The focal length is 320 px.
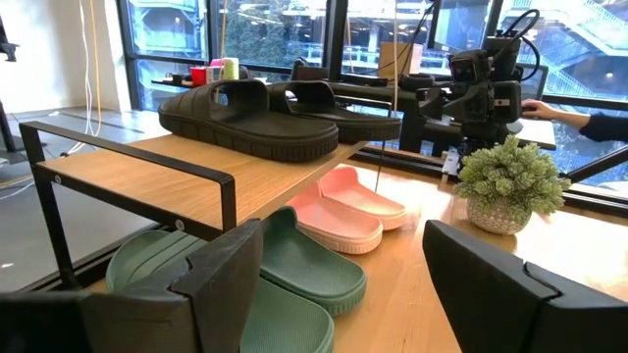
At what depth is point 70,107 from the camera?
4.454 m

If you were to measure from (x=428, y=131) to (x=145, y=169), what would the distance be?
101.1 centimetres

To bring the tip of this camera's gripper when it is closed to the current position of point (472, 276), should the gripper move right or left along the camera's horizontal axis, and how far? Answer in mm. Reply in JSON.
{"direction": "right", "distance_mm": 28}

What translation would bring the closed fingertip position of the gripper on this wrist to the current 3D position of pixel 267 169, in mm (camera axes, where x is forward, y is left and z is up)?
(179, 55, 28)

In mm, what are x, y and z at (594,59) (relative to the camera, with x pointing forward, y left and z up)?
(2358, -2079, 899)

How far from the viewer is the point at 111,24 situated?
4.227 metres

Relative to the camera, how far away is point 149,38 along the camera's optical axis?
4146mm

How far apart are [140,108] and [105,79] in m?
0.580

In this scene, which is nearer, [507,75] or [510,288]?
[510,288]

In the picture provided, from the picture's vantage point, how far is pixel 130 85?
14.984 ft

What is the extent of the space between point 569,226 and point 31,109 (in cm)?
547.4

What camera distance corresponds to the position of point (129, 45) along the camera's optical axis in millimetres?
4314

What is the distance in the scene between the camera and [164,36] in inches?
159.01

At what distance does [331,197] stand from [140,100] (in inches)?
195.78

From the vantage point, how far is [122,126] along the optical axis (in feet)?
13.141

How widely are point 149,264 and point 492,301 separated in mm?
337

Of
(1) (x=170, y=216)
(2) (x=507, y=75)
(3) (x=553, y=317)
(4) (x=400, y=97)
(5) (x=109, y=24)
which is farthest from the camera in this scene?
(5) (x=109, y=24)

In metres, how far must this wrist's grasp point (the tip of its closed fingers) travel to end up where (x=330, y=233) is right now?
0.308

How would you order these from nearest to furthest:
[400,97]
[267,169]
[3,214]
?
[267,169] → [400,97] → [3,214]

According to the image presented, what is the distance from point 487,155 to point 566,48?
107.94 inches

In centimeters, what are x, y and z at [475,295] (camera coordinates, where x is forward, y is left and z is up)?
(7.7, -3.9, -2.8)

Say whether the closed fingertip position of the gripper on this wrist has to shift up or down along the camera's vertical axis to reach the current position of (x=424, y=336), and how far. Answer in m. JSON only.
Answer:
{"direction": "down", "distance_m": 0.132}

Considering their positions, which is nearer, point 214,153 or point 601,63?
point 214,153

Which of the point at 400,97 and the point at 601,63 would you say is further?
the point at 601,63

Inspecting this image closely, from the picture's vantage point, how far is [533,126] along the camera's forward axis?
3.386 feet

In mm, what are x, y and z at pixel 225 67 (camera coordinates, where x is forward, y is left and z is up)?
(3374, 977, 1194)

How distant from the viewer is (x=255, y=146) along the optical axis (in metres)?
0.303
